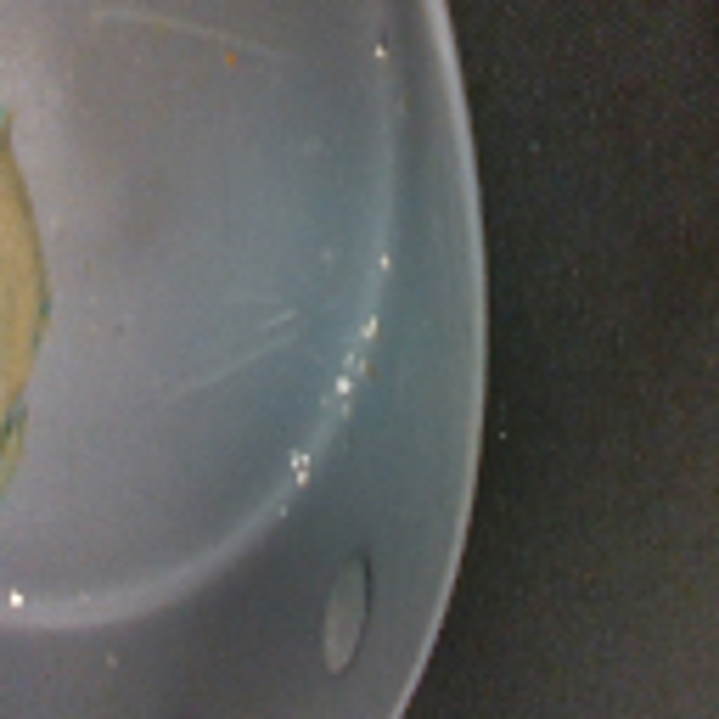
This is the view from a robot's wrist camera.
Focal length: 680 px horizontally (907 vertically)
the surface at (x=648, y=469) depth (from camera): 0.099 m
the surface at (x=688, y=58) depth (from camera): 0.079 m
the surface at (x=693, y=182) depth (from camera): 0.084 m
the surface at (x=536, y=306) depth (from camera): 0.090 m
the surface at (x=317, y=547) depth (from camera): 0.087 m
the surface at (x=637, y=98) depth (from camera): 0.080 m
